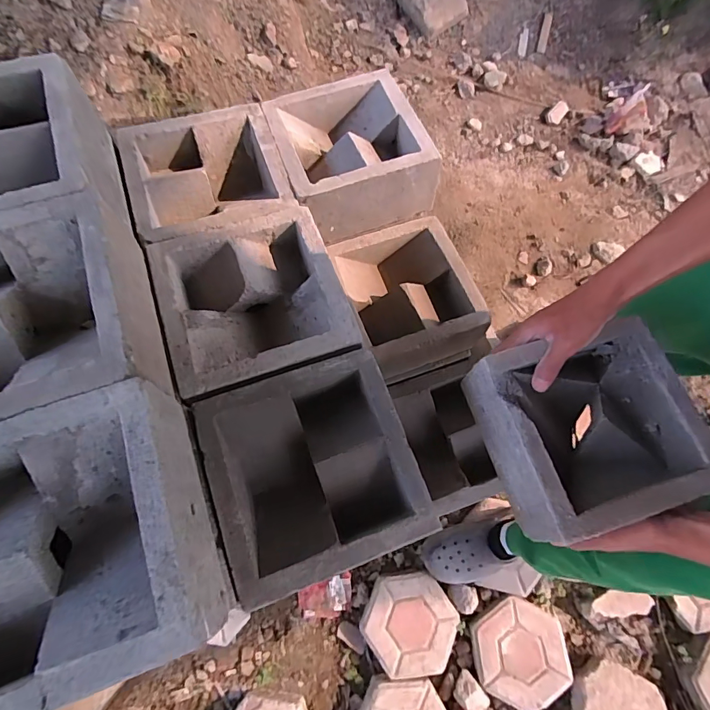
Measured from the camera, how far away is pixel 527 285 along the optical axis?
1.299m

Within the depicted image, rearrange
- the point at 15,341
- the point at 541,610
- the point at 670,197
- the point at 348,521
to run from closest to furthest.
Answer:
the point at 15,341 → the point at 348,521 → the point at 541,610 → the point at 670,197

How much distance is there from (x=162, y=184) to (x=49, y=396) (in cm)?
32.8

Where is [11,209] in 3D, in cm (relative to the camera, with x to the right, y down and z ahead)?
(-31.4, -13.3, 38.1)

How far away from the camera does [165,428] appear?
35.0cm

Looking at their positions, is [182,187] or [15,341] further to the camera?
[182,187]

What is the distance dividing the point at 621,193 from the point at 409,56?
90.2 cm

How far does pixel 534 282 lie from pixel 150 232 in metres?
1.141

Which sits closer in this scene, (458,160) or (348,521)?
(348,521)

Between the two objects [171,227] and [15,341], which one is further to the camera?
[171,227]

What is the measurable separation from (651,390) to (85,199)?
61.5cm

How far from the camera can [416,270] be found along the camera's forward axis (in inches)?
25.45

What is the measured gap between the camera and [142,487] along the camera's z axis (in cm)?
30.7

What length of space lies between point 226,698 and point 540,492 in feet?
2.893

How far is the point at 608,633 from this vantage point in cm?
95.9

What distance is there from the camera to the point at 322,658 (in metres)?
0.932

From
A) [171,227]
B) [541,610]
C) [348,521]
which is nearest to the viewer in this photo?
[348,521]

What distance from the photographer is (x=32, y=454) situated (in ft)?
1.045

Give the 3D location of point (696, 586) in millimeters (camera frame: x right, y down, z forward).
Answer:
(398, 269, 486)

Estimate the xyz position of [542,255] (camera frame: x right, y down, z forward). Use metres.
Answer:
(0.604, -0.320, 1.344)

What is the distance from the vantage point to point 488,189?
1.421 m

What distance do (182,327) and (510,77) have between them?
1.673m

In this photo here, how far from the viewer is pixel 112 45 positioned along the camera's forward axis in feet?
3.393
